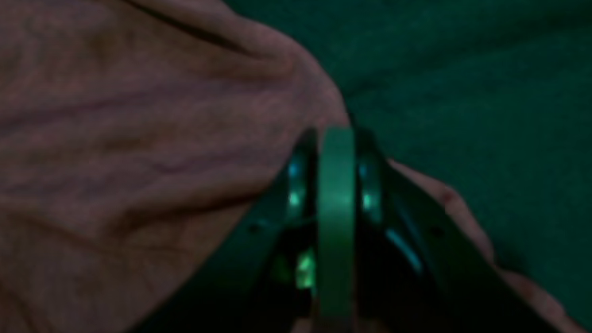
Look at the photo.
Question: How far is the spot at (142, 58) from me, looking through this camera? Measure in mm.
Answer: 160 mm

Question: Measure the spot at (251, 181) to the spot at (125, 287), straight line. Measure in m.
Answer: 0.057 m

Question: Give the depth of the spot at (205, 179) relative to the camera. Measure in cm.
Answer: 15.1 cm

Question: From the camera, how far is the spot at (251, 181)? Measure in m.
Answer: 0.147 m

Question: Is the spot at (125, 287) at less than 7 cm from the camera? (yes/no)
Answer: no

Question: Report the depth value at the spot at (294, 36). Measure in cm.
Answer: 15.2 cm

